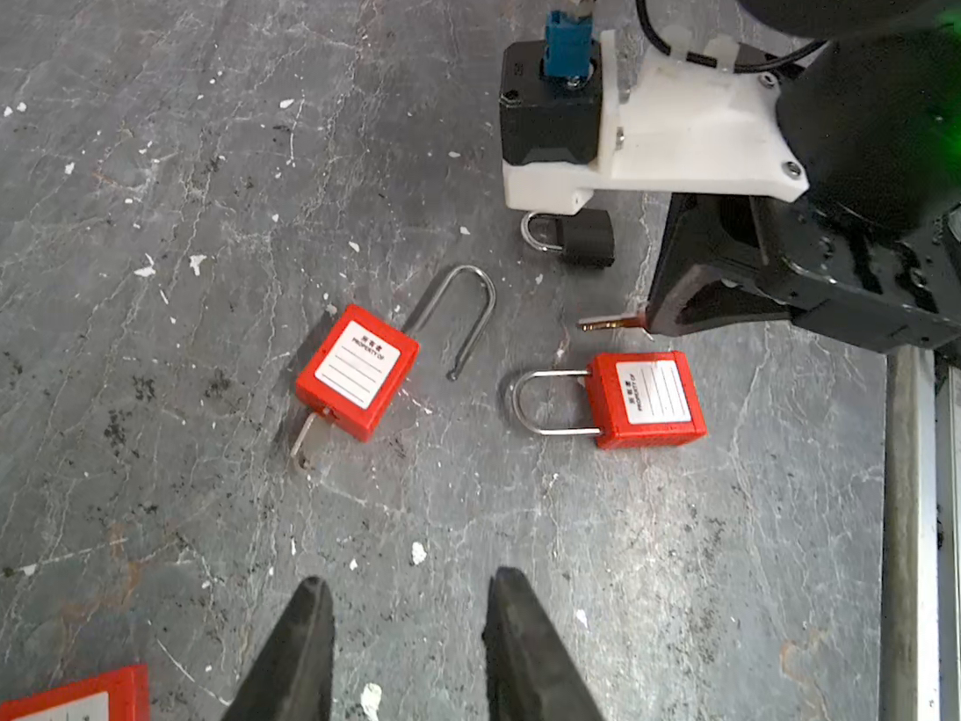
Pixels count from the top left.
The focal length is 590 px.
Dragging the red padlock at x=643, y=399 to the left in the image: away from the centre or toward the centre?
toward the centre

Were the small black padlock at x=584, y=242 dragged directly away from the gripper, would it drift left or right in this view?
right

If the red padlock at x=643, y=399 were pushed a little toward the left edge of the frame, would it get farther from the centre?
no

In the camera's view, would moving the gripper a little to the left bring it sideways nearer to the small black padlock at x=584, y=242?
no

